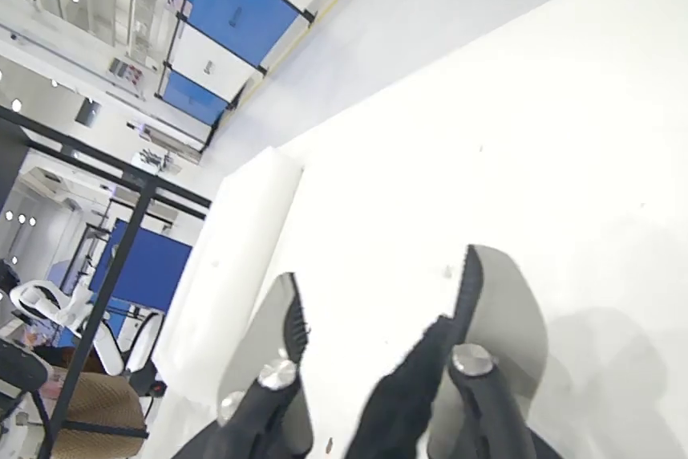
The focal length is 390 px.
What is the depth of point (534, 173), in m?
0.198
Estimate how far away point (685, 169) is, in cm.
14.0
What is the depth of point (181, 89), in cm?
420.1
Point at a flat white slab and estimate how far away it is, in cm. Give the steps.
Location: (244, 256)
Opposite edges: (178, 394), (275, 149)
Apparent size = sqrt((275 - 178)^2 + (394 - 149)^2) = 264 px
Actual size: about 29.3 cm
Distance = focal length * actual size / apparent size = 390 * 29.3 / 264 = 43.3 cm
